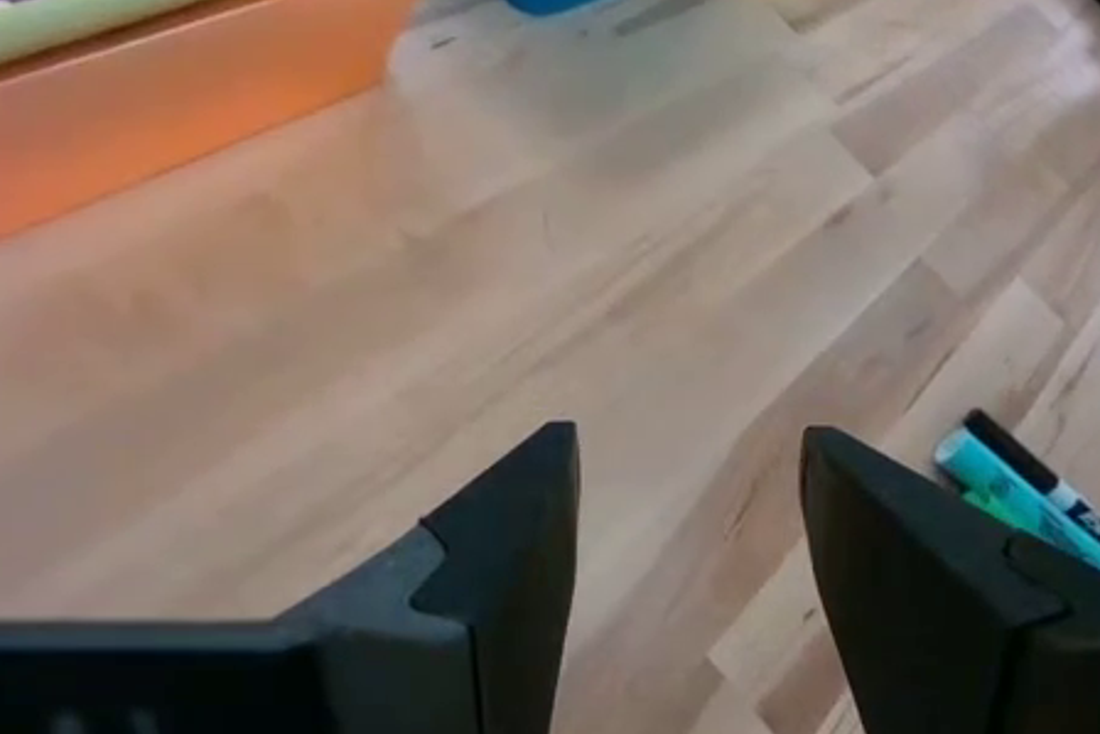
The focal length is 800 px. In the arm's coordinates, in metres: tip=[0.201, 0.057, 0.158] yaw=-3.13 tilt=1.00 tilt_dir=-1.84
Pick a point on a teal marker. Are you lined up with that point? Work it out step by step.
Teal marker: at (1047, 511)
Going straight down, the gripper lands at: (445, 677)
Gap right in the image: about 0.234 m
Gap up in the image: about 0.076 m
Image right, in the arm's axes = (cos(yaw), sin(yaw)) = (cos(-3.13), sin(-3.13)) = (-1.000, -0.012)
Image up, in the arm's axes = (-sin(yaw), cos(yaw)) = (0.012, -1.000)
Move = gap right * image right + gap up * image up = 0.234 * (-1.000, -0.012) + 0.076 * (0.012, -1.000) = (-0.233, -0.079) m
Target = tip + move = (0.201, 0.057) + (-0.233, -0.079) = (-0.032, -0.022) m
Length of the move = sqrt((-0.233)^2 + (-0.079)^2) = 0.246 m
Lined up (within 0.02 m)? 0.246 >= 0.02, so no
